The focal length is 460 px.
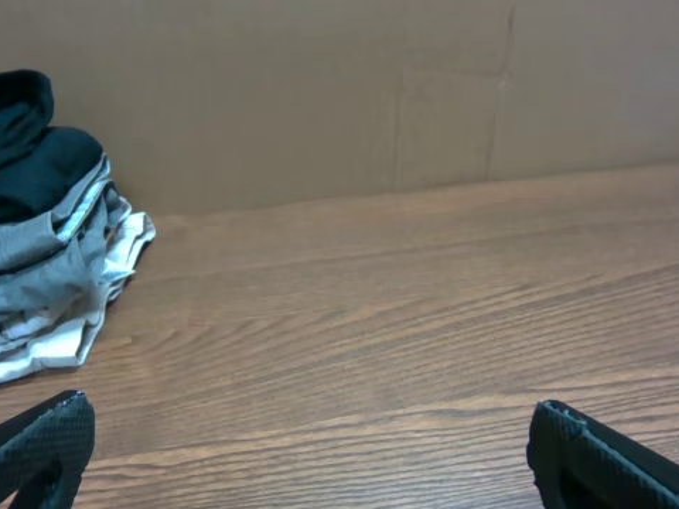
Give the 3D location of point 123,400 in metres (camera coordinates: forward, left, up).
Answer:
(0.320, 0.155, -0.105)

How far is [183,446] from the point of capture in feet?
0.942

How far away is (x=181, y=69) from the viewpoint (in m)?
0.506

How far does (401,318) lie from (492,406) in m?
0.109

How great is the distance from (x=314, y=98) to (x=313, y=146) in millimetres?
61

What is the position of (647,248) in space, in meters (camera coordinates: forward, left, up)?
(0.502, -0.326, 0.007)

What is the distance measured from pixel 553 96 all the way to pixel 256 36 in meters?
0.408

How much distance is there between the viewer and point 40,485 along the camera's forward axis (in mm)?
79

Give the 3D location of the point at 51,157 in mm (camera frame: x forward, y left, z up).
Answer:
(398, 259, 87)

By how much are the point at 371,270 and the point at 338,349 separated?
0.123m

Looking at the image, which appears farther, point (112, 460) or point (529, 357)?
point (529, 357)

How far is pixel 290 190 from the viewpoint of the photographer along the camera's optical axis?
61.5 cm

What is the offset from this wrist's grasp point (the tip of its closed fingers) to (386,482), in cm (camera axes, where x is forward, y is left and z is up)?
(17.1, -3.3, -9.8)

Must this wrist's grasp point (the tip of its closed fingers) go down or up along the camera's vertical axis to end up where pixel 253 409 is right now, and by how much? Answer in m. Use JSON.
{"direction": "down", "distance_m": 0.073}

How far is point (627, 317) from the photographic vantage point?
0.401 meters

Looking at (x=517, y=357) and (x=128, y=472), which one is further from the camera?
(x=517, y=357)

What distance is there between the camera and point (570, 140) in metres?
0.683

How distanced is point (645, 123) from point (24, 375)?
0.831 meters

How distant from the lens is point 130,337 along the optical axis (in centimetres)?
38.0

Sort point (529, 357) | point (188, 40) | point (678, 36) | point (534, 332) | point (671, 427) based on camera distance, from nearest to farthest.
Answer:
point (671, 427), point (529, 357), point (534, 332), point (188, 40), point (678, 36)

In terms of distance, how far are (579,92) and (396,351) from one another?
499 mm

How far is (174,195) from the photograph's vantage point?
1.908 ft

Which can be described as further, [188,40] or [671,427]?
[188,40]

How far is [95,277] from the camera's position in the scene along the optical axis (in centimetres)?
35.5

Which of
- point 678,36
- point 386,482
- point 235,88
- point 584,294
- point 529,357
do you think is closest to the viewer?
point 386,482

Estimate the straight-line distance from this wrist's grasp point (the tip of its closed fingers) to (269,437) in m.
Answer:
0.218

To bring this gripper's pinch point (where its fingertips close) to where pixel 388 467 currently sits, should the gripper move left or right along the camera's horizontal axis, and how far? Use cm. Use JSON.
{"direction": "right", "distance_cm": 3.5}
